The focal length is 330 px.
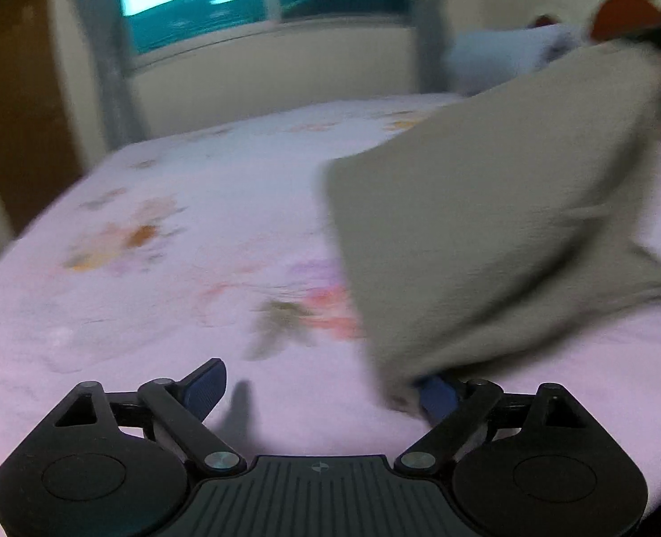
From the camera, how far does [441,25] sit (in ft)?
4.85

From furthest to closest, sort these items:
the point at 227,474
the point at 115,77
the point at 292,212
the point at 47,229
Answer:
the point at 115,77, the point at 47,229, the point at 292,212, the point at 227,474

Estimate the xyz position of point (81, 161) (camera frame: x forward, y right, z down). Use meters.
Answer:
(1.421, -1.372, -0.623)

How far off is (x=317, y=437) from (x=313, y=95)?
70.77 inches

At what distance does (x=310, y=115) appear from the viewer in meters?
0.98

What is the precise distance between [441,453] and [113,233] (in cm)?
49.8

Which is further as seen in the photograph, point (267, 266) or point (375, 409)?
point (267, 266)

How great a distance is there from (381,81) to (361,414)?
192.0cm

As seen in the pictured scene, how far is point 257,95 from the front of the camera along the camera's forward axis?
1569 millimetres

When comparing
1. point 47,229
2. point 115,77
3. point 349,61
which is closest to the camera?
point 47,229

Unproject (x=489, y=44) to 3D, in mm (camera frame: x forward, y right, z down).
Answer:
(934, 588, -833)

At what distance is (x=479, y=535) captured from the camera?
4.0 cm

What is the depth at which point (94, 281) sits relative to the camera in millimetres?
310

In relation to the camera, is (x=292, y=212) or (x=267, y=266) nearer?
(x=267, y=266)

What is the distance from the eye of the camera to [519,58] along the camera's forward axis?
0.80 m

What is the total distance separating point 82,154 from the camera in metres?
1.41

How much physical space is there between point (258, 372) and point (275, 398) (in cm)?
2.3

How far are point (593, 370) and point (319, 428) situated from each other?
0.18 meters

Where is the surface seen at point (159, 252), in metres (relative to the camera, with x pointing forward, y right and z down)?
(0.345, -0.193, -0.021)

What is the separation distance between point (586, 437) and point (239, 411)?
0.554ft

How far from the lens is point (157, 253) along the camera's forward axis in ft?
1.12

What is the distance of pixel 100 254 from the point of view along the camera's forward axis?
366 millimetres

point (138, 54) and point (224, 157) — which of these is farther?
point (138, 54)
